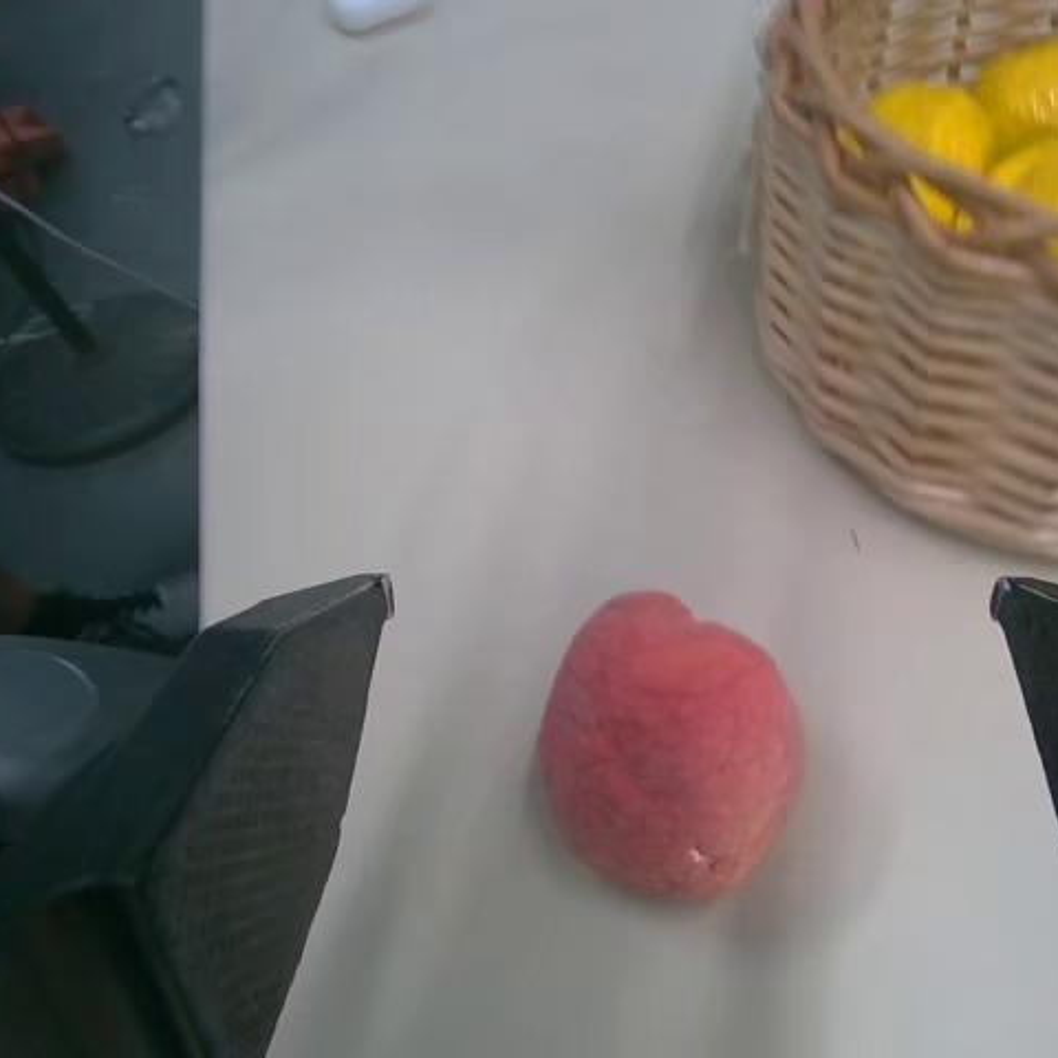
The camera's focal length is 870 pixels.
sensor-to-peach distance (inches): 6
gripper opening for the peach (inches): 2
